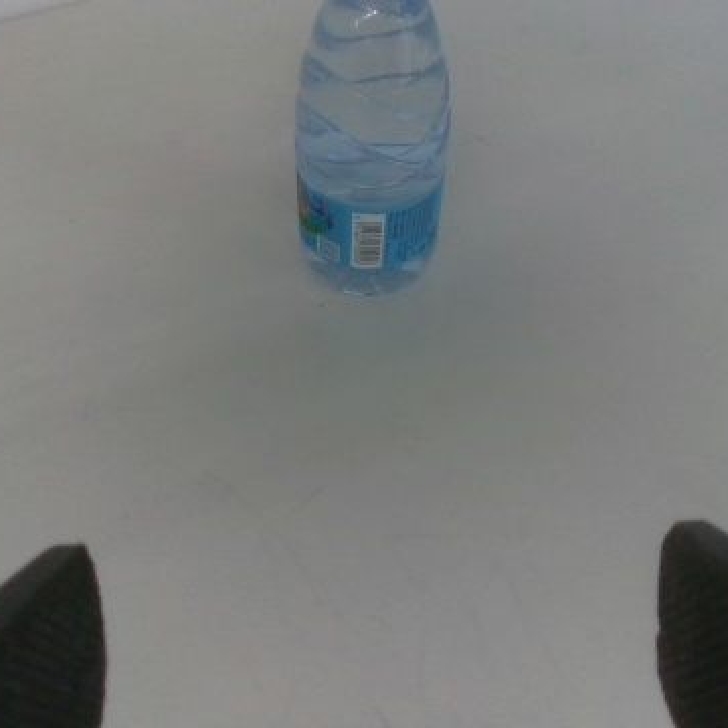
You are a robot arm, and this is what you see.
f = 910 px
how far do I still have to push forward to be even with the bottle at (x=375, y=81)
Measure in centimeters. 24.5 centimeters
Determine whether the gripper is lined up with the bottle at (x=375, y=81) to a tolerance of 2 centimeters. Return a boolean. false
